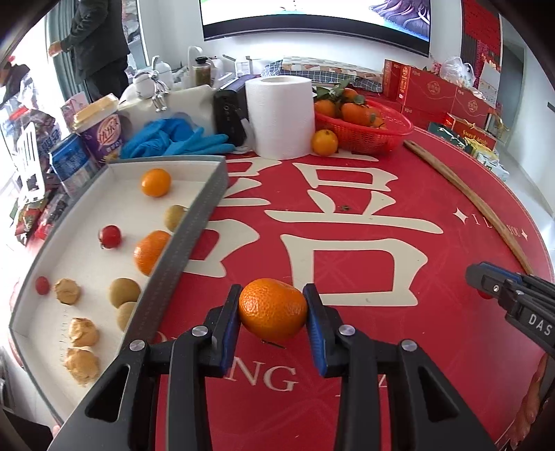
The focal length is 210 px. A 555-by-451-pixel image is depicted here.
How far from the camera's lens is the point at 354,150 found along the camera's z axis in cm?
26.2

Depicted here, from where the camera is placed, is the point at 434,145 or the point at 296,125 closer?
the point at 296,125

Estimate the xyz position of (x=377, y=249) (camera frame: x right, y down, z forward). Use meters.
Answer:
(0.089, 0.011, 0.166)

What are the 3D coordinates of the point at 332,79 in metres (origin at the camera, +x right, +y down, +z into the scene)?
(0.410, -1.086, 1.135)

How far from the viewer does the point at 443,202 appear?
0.201m

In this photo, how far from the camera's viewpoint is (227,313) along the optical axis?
90 millimetres

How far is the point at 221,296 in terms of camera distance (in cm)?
14.9

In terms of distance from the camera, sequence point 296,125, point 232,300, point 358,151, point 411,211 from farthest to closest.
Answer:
point 358,151 → point 296,125 → point 411,211 → point 232,300

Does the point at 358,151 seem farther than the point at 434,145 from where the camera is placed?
No

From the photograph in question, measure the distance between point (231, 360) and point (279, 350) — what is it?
0.058m

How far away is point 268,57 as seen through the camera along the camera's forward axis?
4.158 feet

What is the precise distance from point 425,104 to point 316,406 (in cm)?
158.2

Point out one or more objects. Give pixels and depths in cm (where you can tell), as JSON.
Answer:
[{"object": "cup", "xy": [101, 134]}, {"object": "loose orange", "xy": [324, 142], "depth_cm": 23.8}, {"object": "grey-rimmed white tray", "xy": [194, 222], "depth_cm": 16.8}, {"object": "toilet paper roll", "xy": [279, 116], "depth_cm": 21.3}]

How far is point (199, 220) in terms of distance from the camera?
176 millimetres

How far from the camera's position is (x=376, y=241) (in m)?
0.172

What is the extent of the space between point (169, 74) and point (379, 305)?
369 millimetres

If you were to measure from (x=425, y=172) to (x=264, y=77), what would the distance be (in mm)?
258

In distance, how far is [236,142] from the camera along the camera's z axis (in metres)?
0.277
